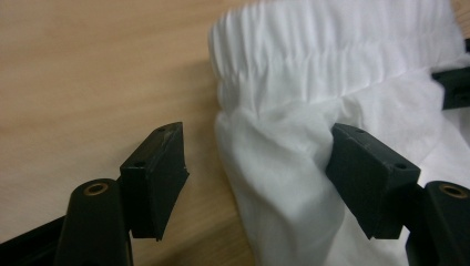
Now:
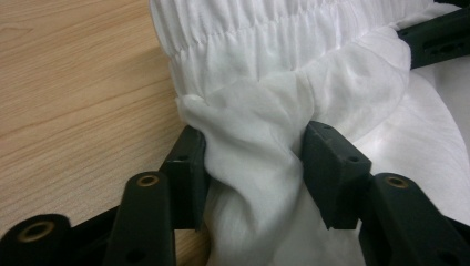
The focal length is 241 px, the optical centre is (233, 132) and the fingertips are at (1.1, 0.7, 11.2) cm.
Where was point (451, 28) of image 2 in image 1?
out of view
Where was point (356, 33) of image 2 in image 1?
[396, 71]
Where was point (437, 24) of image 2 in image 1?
[467, 73]
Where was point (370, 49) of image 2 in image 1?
[408, 86]
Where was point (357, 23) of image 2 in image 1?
[397, 62]
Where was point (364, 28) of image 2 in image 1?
[402, 67]
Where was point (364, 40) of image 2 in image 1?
[403, 77]
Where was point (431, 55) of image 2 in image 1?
[461, 101]
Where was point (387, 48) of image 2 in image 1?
[423, 87]
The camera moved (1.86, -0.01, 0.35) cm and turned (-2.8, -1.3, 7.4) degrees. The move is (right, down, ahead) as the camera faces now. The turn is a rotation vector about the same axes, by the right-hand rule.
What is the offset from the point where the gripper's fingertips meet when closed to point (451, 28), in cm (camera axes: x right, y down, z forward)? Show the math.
Match in image 1: out of view, so can't triangulate
Depth by eye ≈ 12.0 cm
Right of the camera = (x - centre x) × depth / focal length = (451 - 233) × 12.0 / 241 = 10.9 cm
Down from the camera = (y - centre y) × depth / focal length = (28 - 132) × 12.0 / 241 = -5.2 cm
Offset = (right, down, depth) - fingertips = (10.9, -5.2, 12.0) - (1.1, 0.7, 11.2) = (9.8, -5.9, 0.8) cm
Would closing now pinch that exact spot? no
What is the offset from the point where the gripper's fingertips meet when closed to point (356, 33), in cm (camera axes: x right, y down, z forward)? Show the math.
Match in image 1: (396, 71)
Lens distortion: small
With the camera's turn undone = (396, 71) rotated by (2.8, 1.3, -7.4) degrees = (396, 36)
Parallax in x = 396 - 356 = 40 px
Pixels from centre = 396 - 233 = 163 px
Depth = (focal length × move right - pixels from centre × move ahead) / parallax = (241 × 1.86 - 163 × 0.35) / 40 = (448.26 - 57.05) / 40 = 391.21 / 40 = 9.8 cm
Right of the camera = (x - centre x) × depth / focal length = (356 - 233) × 9.8 / 241 = 5.0 cm
Down from the camera = (y - centre y) × depth / focal length = (33 - 132) × 9.8 / 241 = -4.0 cm
Offset = (right, down, depth) - fingertips = (5.0, -4.0, 9.8) - (1.1, 0.7, 11.2) = (3.9, -4.7, -1.4) cm
Would closing now pinch that exact spot? no
